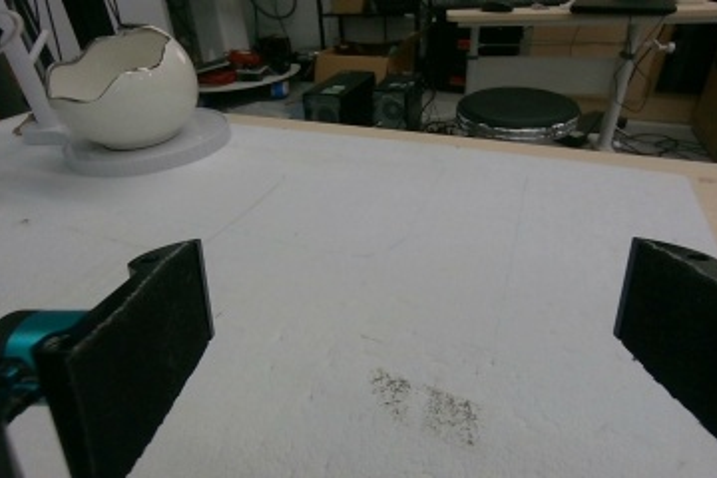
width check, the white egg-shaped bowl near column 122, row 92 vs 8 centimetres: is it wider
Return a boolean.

True

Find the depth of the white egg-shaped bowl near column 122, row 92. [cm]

37.7 centimetres

